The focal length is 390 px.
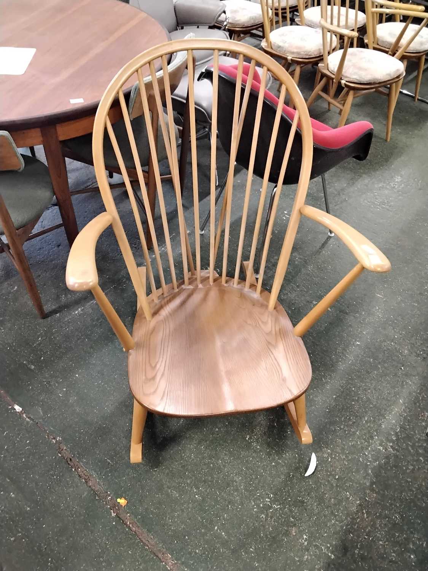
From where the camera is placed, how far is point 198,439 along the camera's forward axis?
1.27m

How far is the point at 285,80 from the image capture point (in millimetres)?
849

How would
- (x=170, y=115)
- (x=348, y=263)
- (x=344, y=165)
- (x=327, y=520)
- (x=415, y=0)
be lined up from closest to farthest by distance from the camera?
(x=170, y=115)
(x=327, y=520)
(x=348, y=263)
(x=344, y=165)
(x=415, y=0)

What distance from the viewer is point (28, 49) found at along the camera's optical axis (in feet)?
4.85

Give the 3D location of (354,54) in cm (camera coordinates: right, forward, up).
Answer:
(83, 230, 136)

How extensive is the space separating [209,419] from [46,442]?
0.53 m

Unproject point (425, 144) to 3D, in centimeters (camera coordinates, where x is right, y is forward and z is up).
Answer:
(138, 254, 92)

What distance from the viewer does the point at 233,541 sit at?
109 cm

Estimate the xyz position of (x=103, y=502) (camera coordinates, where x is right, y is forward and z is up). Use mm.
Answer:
(-325, 1142, -637)

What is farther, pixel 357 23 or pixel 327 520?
pixel 357 23

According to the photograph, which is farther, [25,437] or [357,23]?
[357,23]

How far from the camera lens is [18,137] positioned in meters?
1.18

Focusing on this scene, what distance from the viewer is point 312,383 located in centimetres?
142

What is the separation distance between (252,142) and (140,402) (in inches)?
25.9

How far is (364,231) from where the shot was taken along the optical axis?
1963 mm

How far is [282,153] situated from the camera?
4.03ft

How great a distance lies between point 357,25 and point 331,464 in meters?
2.83

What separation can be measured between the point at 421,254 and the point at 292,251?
63 cm

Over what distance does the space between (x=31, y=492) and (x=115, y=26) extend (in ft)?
5.83

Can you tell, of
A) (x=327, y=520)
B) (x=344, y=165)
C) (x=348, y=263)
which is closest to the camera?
(x=327, y=520)

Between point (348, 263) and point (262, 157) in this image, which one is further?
point (348, 263)

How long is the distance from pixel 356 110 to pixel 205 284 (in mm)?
2319

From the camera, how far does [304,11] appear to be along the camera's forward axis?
2758 mm
